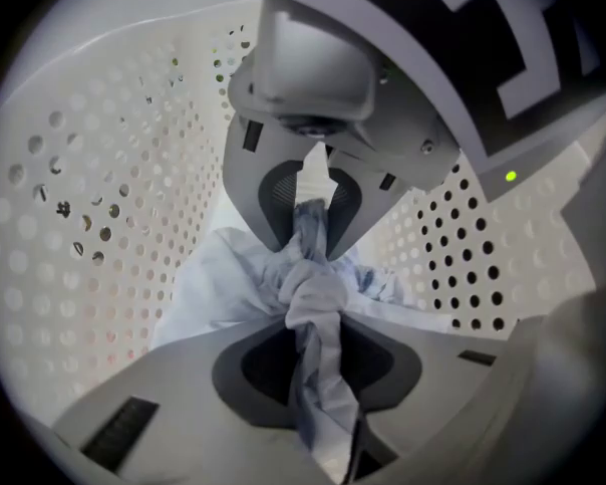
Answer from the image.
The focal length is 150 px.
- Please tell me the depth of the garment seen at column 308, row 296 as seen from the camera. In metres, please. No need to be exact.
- About 0.10 metres from the camera.
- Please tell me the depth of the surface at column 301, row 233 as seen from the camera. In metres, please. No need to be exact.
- About 0.11 metres from the camera.
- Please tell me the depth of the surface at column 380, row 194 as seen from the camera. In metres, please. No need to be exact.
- About 0.07 metres from the camera.
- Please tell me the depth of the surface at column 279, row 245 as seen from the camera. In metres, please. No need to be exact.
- About 0.11 metres from the camera.
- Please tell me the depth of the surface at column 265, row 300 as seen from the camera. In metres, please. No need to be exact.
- About 0.11 metres from the camera.
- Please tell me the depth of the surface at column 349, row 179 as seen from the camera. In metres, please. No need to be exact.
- About 0.07 metres from the camera.
